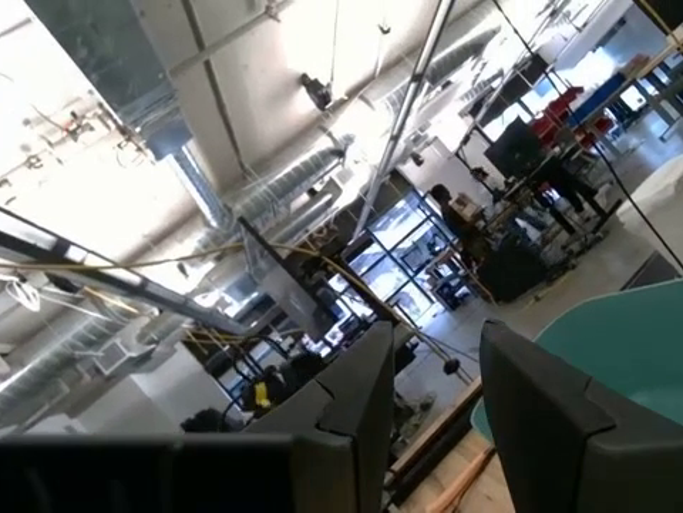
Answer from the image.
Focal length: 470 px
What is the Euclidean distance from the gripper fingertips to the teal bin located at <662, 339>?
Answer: Approximately 40.1 centimetres
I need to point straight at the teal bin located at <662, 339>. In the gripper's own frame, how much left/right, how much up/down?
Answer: Right 23.5 centimetres and down 16.5 centimetres
